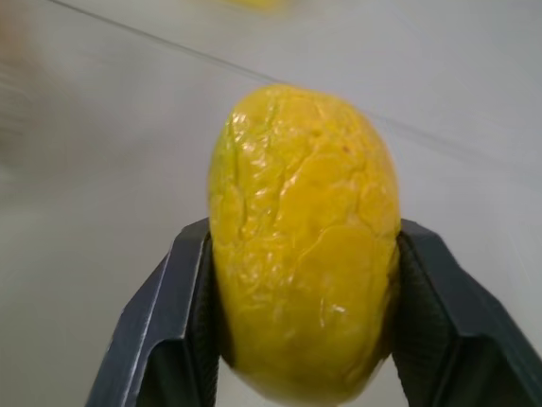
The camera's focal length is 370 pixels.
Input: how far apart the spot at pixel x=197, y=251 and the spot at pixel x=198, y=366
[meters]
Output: 0.021 m
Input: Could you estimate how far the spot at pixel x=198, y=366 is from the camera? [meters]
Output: 0.060 m
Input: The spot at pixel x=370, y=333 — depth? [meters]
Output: 0.066 m
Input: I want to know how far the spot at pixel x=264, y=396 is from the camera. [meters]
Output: 0.069 m
